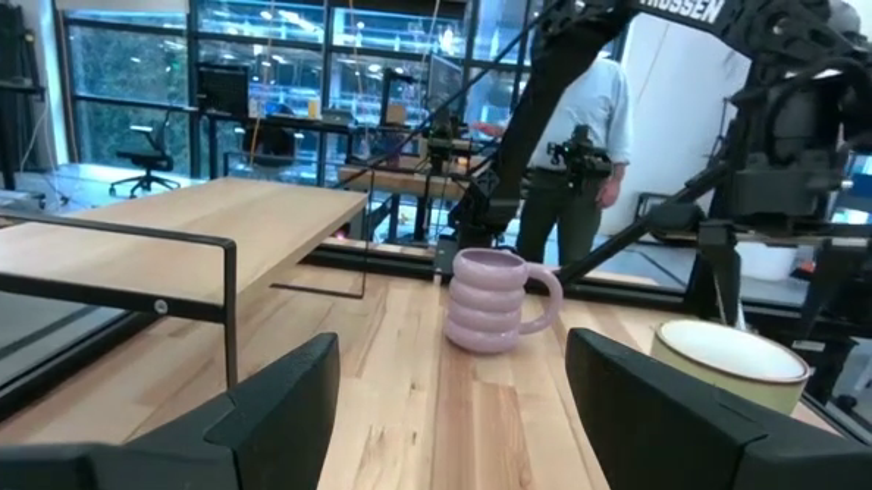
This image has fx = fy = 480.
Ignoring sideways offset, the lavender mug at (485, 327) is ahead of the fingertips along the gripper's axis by 38.4 centimeters.
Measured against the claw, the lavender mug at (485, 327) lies right.
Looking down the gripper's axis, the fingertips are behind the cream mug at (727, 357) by 18.7 centimeters.
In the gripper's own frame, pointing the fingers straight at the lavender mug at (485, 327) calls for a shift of 7.6 centimeters to the right and 18.9 centimeters down.
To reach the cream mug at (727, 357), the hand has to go right.
